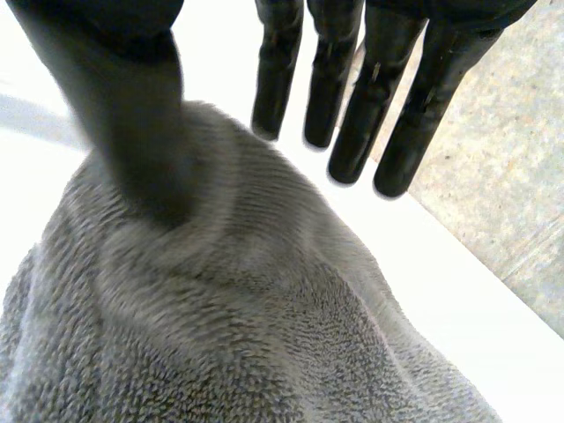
Which one's nearer, the spot at pixel [545, 271] or the spot at pixel [460, 132]?
the spot at pixel [545, 271]

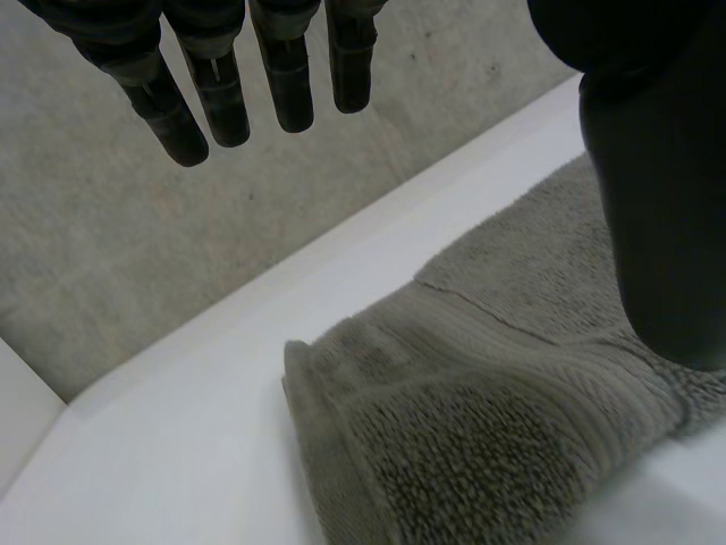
Which one's nearer, the spot at pixel [168, 49] or the spot at pixel [491, 65]?
the spot at pixel [168, 49]

